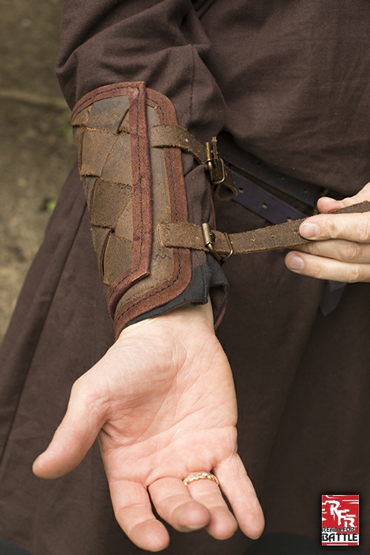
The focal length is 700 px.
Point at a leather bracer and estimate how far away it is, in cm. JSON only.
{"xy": [132, 197], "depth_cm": 51.5}
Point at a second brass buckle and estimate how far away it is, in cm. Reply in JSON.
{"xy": [211, 240], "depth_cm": 51.7}
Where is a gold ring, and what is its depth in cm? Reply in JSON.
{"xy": [200, 477], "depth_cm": 47.5}
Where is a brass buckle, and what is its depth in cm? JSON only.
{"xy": [214, 163], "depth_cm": 54.8}
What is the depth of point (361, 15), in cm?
55.3
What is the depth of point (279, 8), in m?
0.562
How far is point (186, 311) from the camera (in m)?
0.509
